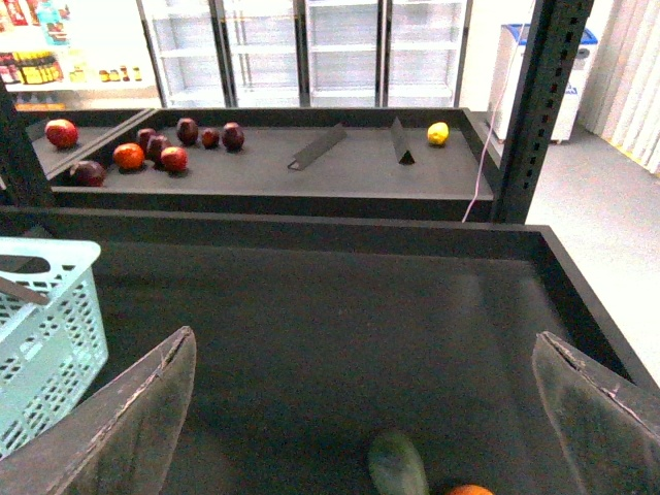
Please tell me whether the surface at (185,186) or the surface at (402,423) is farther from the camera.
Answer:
surface at (185,186)
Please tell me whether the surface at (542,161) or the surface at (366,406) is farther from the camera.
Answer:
surface at (542,161)
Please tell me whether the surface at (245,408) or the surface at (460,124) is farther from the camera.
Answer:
surface at (460,124)
